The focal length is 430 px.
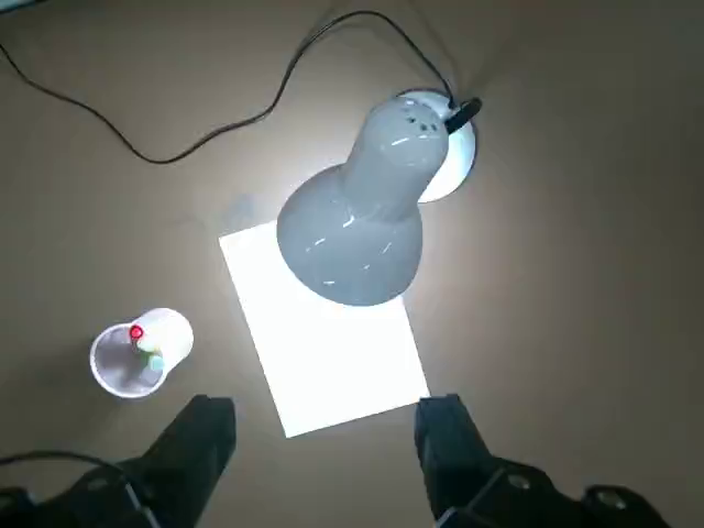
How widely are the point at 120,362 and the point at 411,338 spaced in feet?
1.246

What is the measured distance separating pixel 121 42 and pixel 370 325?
482mm

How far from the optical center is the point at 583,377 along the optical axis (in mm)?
599

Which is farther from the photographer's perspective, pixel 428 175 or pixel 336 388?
pixel 336 388

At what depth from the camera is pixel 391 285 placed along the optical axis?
0.989 feet

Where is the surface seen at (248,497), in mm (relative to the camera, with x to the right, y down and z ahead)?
(-157, 335, 617)

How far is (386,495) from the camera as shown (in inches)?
24.40

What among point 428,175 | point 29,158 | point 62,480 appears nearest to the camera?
point 428,175

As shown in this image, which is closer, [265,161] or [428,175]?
[428,175]

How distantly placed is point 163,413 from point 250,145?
0.391m

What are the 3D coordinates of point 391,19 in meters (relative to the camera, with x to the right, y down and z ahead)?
(0.045, -0.312, 0.528)

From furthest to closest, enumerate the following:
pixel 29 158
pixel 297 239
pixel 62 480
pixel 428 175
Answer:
pixel 62 480
pixel 29 158
pixel 297 239
pixel 428 175

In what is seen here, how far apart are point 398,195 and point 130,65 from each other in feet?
1.553

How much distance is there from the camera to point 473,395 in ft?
1.968

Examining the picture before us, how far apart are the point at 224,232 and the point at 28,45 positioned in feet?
1.088

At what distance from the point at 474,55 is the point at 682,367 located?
1.709ft

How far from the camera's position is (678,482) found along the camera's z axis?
623 millimetres

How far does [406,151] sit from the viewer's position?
0.223 meters

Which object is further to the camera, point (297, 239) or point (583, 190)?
point (583, 190)

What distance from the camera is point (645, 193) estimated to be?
563 millimetres

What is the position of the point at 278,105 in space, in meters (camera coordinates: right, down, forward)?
(-0.098, -0.209, 0.542)

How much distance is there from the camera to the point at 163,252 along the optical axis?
0.567 meters

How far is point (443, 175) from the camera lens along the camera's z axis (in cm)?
55.5
